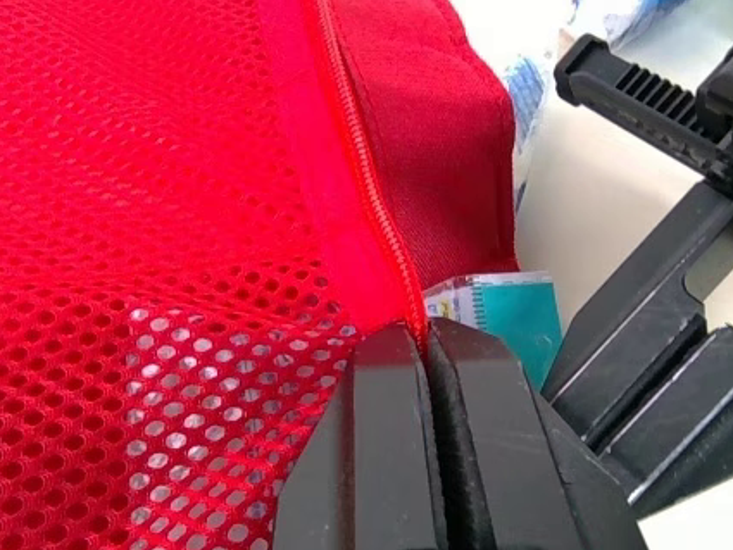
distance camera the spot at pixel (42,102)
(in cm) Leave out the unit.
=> 14.7
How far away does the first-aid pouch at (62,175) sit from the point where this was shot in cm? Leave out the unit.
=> 13.6
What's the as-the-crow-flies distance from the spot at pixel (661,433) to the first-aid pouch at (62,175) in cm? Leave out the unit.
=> 11.8
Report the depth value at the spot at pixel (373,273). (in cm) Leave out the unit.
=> 11.2
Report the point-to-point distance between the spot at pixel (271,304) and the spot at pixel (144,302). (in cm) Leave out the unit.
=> 2.2
